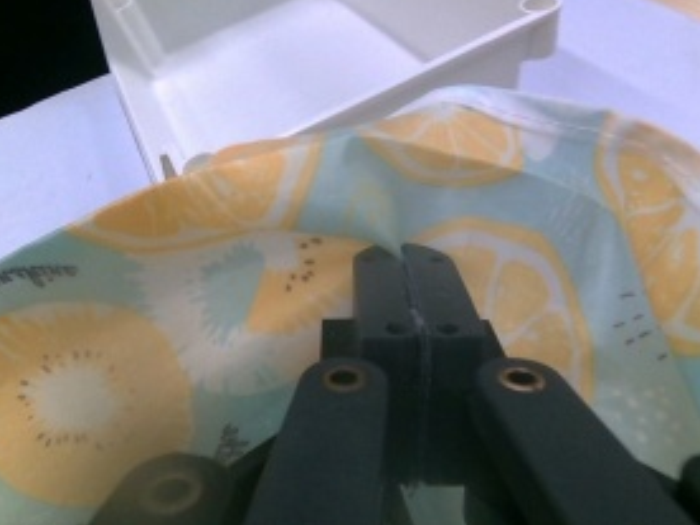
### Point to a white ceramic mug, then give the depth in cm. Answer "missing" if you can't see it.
missing

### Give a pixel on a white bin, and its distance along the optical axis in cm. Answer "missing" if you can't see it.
[320, 39], 43.2 cm

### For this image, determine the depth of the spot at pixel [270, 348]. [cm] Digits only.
11.3

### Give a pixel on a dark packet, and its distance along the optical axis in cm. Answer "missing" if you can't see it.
missing

